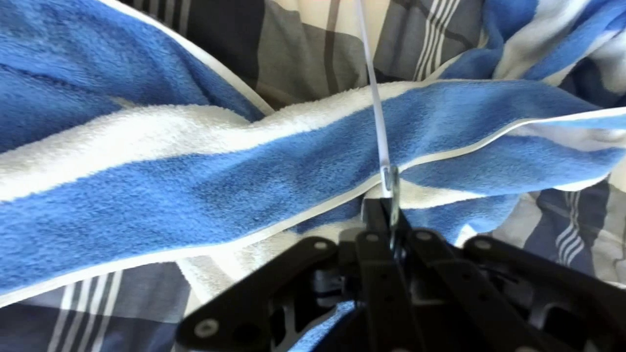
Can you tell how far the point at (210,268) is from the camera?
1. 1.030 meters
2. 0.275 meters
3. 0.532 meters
2.

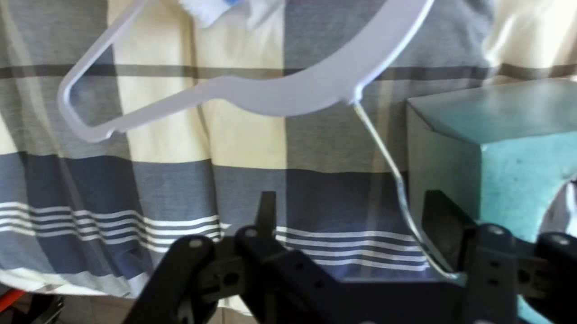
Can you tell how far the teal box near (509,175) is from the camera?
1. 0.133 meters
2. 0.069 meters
1.

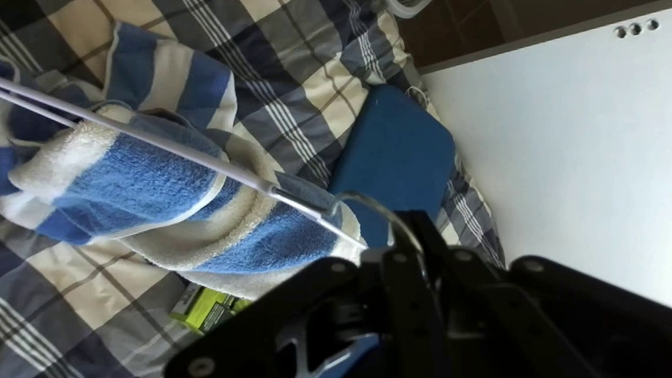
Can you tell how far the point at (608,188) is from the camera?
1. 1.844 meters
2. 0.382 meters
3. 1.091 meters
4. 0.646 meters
3.

